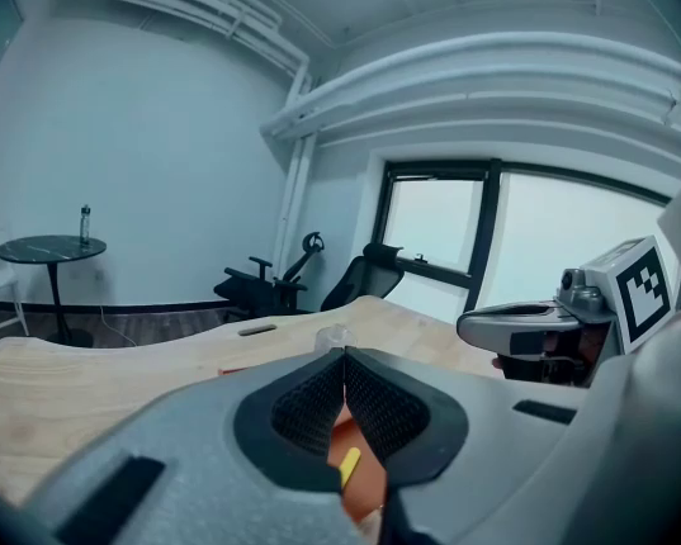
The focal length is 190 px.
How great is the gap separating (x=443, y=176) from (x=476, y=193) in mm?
282

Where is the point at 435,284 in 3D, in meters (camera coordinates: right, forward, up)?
(0.733, 1.404, -0.102)

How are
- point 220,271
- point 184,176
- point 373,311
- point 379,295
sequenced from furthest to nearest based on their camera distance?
point 220,271, point 184,176, point 379,295, point 373,311

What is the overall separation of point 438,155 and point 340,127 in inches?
36.06

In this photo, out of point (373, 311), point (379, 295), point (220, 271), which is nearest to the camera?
point (373, 311)

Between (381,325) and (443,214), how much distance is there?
112.0cm

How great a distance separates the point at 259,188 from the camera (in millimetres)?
1821

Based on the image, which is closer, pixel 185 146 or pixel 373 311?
pixel 373 311

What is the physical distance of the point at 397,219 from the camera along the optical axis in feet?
5.291

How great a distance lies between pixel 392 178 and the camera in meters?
1.558

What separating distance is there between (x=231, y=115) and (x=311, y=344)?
213.0 centimetres

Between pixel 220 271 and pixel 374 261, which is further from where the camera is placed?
pixel 220 271

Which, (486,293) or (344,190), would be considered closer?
(486,293)

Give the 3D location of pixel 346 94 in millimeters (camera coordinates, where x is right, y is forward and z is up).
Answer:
(52, 1039, 1268)

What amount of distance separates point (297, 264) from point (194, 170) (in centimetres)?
129.1

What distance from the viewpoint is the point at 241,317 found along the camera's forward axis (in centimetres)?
167.6

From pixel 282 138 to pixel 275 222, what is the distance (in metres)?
0.956

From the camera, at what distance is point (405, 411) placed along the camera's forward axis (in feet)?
0.229

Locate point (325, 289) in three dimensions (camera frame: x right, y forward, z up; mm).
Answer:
(-138, 1743, -157)

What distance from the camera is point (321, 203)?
177.8cm

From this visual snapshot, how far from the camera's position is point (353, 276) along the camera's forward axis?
141.5 centimetres

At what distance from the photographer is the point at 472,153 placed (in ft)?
3.422

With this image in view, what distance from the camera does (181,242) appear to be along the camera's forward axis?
4.684 ft
